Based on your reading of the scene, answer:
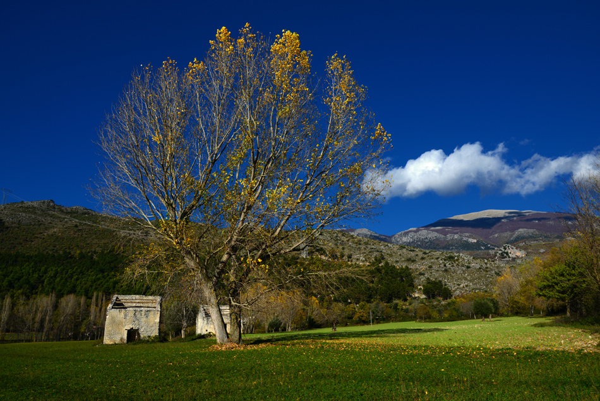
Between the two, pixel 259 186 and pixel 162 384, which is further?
pixel 259 186

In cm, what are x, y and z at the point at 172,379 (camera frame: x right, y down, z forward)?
(-301, 422, 798)

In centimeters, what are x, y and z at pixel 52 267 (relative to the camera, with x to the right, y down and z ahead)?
(-4309, 1158, 5888)

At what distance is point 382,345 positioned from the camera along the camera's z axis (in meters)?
15.6

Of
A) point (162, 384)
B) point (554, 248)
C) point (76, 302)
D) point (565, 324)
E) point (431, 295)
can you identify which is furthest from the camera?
point (431, 295)

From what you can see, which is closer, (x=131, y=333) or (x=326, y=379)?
(x=326, y=379)

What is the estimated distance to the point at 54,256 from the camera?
202 ft

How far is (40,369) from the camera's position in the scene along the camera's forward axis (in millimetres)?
10602

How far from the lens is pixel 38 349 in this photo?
22.7 m

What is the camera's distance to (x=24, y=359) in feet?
46.9

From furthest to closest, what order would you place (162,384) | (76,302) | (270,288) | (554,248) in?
(76,302)
(554,248)
(270,288)
(162,384)

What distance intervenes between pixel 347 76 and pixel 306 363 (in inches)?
574

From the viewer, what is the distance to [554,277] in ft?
98.1

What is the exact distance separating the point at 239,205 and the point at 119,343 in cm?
1882

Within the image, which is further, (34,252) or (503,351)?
(34,252)

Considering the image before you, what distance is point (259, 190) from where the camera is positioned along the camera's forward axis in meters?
17.1

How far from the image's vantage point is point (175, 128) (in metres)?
16.9

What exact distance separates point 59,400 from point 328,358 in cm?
749

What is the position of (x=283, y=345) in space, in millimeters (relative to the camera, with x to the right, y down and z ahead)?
(-820, 7350, 17250)

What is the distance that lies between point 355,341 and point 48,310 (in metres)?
56.0

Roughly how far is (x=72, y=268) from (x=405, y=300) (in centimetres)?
6548

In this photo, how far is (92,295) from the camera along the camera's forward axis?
58.9m

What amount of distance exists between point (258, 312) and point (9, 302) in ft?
185
